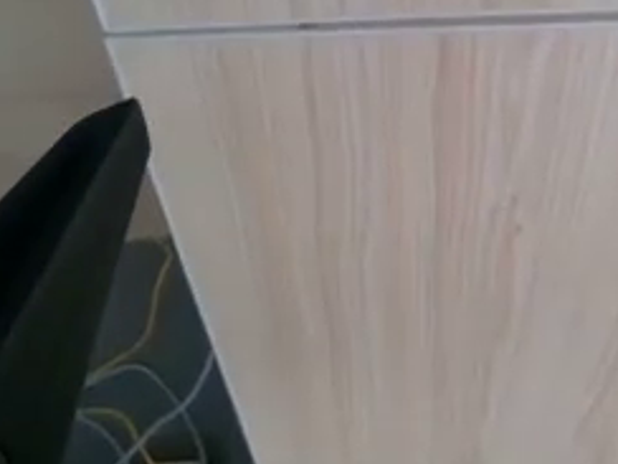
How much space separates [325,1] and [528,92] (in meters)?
0.11

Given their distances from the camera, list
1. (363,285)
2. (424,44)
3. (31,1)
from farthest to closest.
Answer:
(31,1) > (363,285) > (424,44)

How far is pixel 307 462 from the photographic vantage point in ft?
2.60

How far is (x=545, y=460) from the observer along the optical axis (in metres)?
0.79

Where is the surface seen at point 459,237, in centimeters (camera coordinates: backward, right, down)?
(-47.5, 8.8, 0.3)

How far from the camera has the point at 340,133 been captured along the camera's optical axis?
1.316 feet

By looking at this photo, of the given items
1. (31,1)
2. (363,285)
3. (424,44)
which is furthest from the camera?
(31,1)

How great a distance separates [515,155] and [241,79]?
14.4 cm

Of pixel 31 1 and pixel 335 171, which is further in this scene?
pixel 31 1

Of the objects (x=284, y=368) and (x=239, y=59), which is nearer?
(x=239, y=59)

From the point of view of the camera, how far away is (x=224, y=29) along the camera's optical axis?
347 mm

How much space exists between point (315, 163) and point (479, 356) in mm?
253

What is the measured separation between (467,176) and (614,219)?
9.9 cm

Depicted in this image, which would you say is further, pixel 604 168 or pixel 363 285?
pixel 363 285

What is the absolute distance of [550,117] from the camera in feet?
1.28

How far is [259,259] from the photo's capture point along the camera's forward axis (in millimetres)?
498

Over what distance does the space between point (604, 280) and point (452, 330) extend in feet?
0.36

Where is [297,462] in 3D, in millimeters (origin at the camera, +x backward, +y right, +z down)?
(-794, -7, 210)

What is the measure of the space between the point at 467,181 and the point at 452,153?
2.5 cm

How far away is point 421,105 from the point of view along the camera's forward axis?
38.3cm

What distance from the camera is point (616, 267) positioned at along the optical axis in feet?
1.66

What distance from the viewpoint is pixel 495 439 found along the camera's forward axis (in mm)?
745

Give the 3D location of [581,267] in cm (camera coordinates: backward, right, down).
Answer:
(-50.2, 16.9, 2.2)
